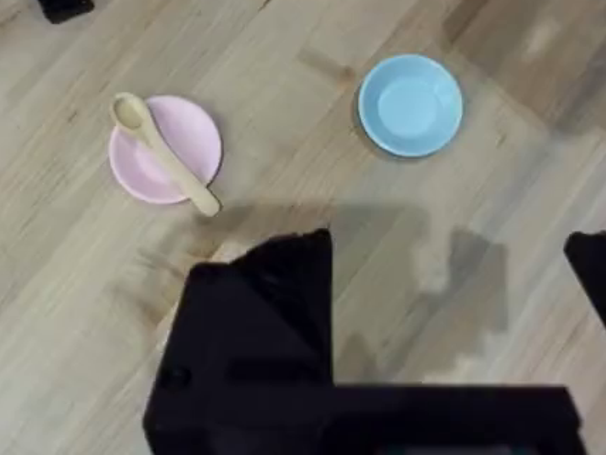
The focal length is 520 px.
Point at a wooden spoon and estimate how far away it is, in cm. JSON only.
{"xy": [130, 112], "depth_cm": 37.0}
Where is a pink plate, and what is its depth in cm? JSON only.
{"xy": [184, 122], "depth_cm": 37.9}
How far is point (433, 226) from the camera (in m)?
0.391
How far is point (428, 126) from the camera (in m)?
0.395
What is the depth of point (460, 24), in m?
0.411
